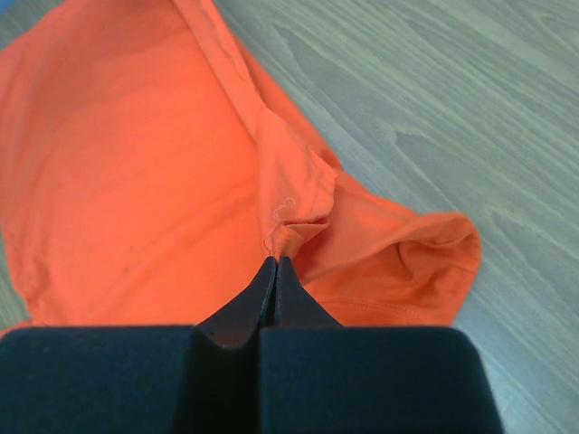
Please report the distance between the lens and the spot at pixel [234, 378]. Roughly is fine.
That's 5 centimetres.
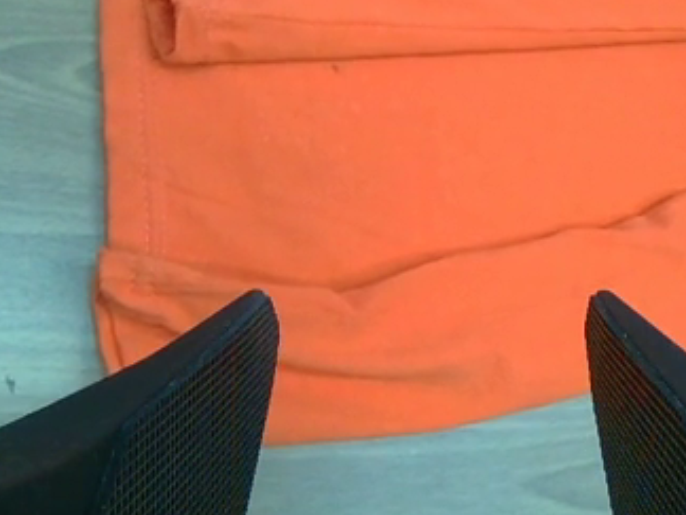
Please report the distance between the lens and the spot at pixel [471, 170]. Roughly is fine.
That's 35 centimetres.
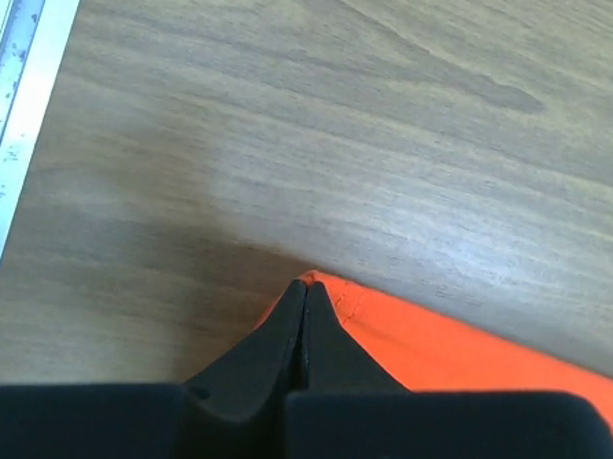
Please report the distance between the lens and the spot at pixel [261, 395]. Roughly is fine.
That's 7 centimetres.
